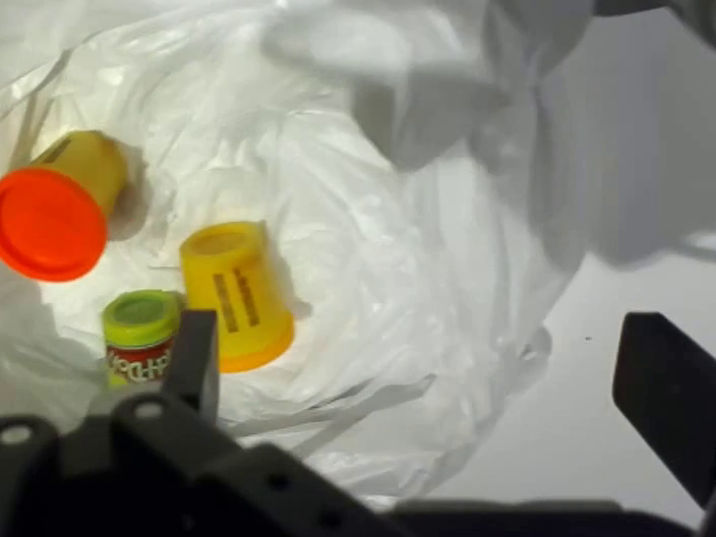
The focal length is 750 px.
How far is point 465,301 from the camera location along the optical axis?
0.332m

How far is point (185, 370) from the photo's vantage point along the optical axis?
12.8 cm

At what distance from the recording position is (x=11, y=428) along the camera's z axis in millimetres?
103

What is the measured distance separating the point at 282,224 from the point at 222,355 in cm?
6.6

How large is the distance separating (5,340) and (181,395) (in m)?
0.266

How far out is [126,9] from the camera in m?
0.266

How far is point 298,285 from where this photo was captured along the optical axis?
0.360 m

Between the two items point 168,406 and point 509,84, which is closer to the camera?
point 168,406

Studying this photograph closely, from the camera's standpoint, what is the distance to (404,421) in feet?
1.216

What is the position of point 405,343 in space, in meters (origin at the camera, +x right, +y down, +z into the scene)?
(0.022, 0.036, 0.369)

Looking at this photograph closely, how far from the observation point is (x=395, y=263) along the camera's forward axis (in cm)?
34.8

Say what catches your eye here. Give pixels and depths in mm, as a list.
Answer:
- tipped yellow tub (236, 296): 325 mm

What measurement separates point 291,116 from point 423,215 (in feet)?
0.225

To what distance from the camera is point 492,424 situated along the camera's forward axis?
395mm

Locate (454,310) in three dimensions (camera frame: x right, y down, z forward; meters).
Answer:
(0.042, 0.018, 0.339)

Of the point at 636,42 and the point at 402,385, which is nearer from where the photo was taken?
the point at 636,42

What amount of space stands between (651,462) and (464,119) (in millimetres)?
262

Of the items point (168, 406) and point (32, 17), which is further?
point (32, 17)
